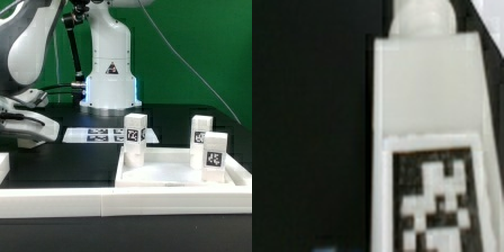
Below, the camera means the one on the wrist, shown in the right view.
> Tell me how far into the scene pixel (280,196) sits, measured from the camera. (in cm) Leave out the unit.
11.9
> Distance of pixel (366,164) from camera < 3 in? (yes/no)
no
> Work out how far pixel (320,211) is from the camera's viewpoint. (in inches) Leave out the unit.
4.5
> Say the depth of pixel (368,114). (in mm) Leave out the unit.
128
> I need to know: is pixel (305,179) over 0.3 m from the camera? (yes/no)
no
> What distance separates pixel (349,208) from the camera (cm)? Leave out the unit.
11.5
